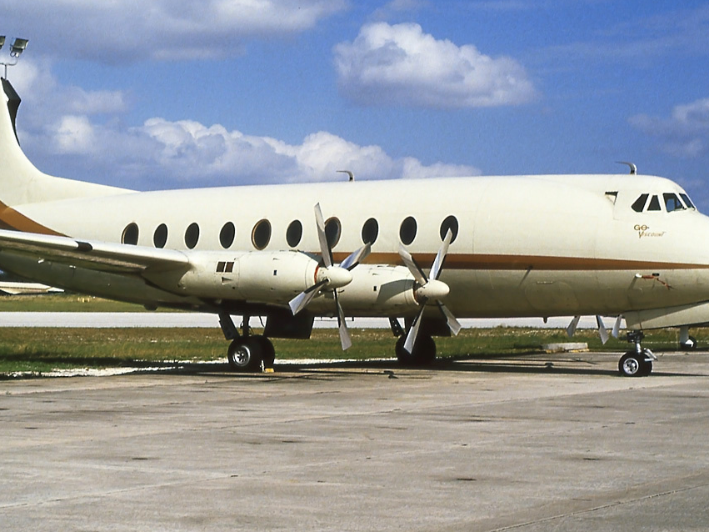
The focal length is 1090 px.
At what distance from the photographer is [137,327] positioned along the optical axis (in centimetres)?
5902

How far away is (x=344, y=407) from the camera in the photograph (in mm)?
17810

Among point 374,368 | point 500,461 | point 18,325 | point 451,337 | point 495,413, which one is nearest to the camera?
point 500,461

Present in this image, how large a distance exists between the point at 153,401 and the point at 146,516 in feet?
33.1

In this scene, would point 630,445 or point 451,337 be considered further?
point 451,337

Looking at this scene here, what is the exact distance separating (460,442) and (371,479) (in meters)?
3.04

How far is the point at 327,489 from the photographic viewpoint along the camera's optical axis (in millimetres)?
10012

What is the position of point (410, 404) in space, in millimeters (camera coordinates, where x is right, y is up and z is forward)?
(933, -2311, 18383)

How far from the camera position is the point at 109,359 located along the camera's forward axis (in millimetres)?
30946

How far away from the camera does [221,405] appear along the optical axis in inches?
705

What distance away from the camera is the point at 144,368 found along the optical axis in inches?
1083

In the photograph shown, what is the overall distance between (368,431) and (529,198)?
38.4 ft

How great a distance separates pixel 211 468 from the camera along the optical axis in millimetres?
11240

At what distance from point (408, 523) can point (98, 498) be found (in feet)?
9.11

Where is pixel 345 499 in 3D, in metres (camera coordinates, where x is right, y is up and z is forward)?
(-0.08, -2.02, 9.47)

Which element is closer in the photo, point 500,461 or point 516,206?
point 500,461

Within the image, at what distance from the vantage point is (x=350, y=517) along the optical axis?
8701 mm

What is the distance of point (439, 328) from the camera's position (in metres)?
28.9

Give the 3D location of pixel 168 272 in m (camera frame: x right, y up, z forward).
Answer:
(-4.44, -0.15, 25.95)

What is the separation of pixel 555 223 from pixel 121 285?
11.6 meters

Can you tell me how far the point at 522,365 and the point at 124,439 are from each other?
17814mm

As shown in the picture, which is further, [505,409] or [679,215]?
[679,215]

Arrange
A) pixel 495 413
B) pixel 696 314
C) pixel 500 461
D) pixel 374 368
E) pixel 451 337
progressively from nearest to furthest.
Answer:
1. pixel 500 461
2. pixel 495 413
3. pixel 696 314
4. pixel 374 368
5. pixel 451 337
